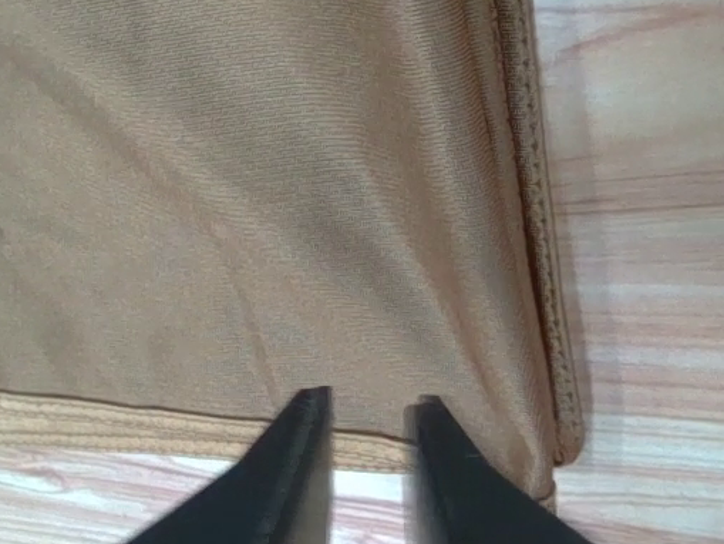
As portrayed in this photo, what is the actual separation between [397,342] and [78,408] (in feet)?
0.345

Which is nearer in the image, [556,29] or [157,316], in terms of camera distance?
[556,29]

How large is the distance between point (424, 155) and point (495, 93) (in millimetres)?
19

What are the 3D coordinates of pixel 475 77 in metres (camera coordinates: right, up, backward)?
(0.021, 0.035, -0.167)

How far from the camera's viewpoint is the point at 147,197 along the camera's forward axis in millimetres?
210

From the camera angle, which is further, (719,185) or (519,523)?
(719,185)

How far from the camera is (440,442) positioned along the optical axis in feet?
0.378

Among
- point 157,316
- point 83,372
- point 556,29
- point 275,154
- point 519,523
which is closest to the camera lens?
point 519,523

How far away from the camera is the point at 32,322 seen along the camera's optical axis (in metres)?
0.246

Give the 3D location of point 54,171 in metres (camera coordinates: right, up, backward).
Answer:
(-0.072, 0.023, -0.216)

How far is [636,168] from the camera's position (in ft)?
0.539

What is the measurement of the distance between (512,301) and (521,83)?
46 millimetres

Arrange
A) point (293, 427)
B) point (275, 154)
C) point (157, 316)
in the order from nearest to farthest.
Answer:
point (293, 427) → point (275, 154) → point (157, 316)

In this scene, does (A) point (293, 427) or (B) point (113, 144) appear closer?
(A) point (293, 427)

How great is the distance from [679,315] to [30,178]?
150 mm

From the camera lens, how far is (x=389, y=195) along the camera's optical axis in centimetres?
18.6

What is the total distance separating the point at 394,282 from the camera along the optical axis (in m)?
0.196

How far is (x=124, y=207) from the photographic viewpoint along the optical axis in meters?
0.214

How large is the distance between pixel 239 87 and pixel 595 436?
0.344 feet

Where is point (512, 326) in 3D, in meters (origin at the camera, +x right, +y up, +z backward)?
(0.031, -0.011, -0.191)

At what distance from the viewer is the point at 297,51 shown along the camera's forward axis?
0.177 m

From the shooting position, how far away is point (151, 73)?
19.2 centimetres
